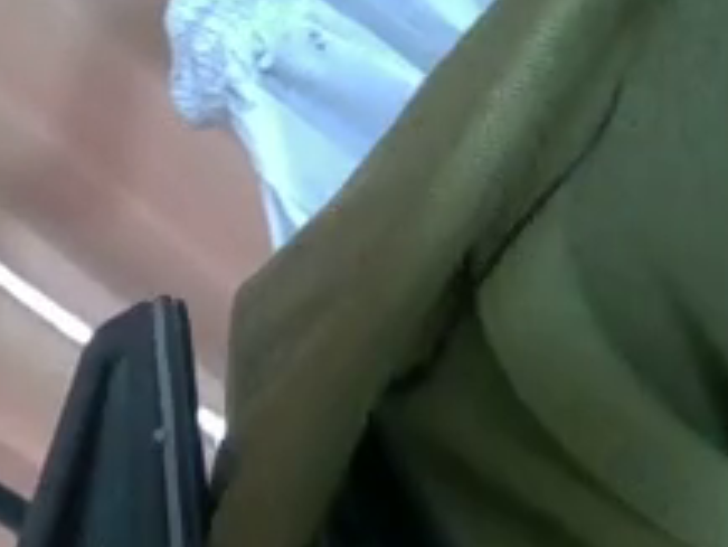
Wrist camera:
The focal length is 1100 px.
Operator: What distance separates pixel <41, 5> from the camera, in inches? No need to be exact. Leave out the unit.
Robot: 31
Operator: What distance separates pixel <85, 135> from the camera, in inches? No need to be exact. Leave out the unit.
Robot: 33
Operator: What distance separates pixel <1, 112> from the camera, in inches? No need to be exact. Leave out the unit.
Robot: 31
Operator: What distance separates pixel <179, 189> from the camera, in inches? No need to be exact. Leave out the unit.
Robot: 35
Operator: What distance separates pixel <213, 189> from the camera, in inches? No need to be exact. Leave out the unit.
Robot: 36
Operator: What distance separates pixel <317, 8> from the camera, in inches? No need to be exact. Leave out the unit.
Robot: 19
